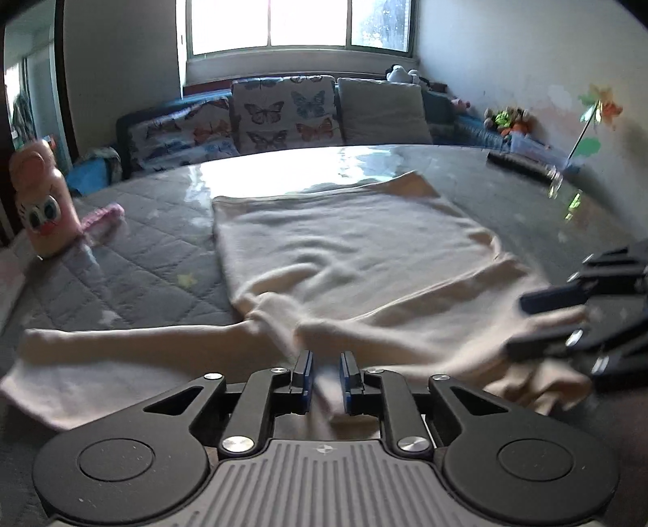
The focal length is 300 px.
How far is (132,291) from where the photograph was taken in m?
0.231

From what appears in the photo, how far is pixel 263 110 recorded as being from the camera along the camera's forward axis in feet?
4.805

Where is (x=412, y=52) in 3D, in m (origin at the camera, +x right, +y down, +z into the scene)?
(0.823, -2.252, 2.183)

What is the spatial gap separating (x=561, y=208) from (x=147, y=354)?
2.069 ft

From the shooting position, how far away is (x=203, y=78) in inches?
70.24

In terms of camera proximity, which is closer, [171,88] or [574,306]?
[574,306]

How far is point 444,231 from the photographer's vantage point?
0.316 m

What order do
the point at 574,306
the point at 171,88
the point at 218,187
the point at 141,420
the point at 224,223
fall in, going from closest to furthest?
the point at 141,420 → the point at 574,306 → the point at 224,223 → the point at 218,187 → the point at 171,88

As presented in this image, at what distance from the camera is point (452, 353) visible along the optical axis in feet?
0.613

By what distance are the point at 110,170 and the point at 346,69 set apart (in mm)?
2008

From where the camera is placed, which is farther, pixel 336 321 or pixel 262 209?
pixel 262 209

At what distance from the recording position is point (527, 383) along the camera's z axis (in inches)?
5.70

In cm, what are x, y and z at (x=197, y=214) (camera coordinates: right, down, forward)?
(-15.8, -8.6, 33.5)

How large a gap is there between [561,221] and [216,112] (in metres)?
1.669

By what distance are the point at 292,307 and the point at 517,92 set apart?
221.2cm

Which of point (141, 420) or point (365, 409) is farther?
point (365, 409)

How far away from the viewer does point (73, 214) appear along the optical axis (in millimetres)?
295

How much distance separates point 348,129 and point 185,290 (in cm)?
174.8

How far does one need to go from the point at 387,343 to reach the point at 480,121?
7.348ft

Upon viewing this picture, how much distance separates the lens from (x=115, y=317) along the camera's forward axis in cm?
20.7

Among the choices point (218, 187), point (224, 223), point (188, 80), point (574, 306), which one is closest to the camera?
point (574, 306)

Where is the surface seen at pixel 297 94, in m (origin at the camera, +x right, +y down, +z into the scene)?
(-0.173, -1.096, 1.473)

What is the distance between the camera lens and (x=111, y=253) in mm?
276
